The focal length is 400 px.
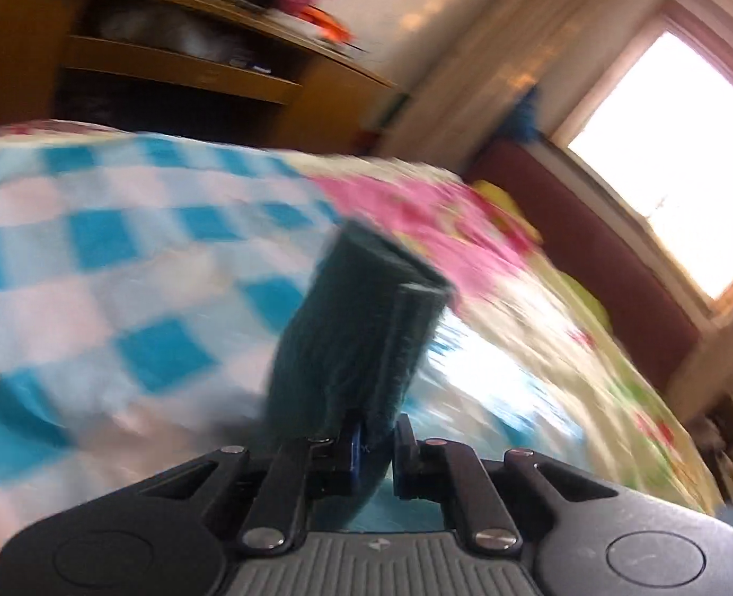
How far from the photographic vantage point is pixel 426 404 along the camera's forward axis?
0.30m

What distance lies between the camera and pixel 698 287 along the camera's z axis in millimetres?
1592

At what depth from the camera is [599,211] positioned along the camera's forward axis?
1847mm

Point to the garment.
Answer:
[364,327]

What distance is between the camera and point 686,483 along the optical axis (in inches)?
24.39

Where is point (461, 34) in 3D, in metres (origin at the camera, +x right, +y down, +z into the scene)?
(0.515, -1.498, 1.825)

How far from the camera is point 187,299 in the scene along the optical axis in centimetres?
25.6

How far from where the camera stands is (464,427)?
301 millimetres

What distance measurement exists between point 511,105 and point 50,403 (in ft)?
7.22

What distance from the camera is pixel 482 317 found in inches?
20.48

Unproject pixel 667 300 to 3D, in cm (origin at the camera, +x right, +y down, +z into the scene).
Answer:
(152.8, -2.1, 159.4)

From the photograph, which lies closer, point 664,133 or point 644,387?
point 644,387

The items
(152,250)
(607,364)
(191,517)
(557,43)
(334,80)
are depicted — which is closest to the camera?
(191,517)

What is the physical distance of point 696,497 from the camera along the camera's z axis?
612 mm

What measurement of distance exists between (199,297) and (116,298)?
6.2 cm

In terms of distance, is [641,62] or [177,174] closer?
[177,174]

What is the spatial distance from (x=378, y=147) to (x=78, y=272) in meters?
2.00

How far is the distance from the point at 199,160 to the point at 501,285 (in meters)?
0.53
